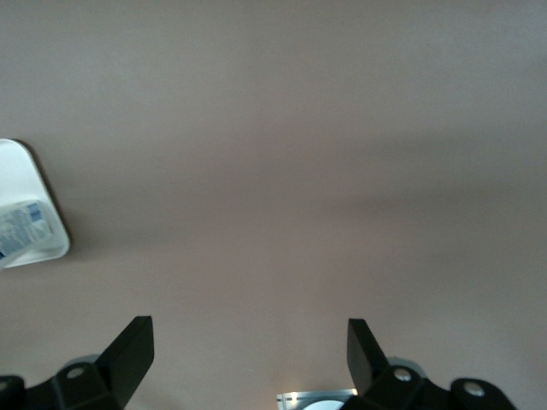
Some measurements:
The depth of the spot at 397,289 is 0.628 m.
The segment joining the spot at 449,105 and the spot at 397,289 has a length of 0.340 m.
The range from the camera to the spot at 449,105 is 0.519 m.
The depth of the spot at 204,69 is 0.508 m.
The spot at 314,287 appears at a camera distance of 0.629 m.
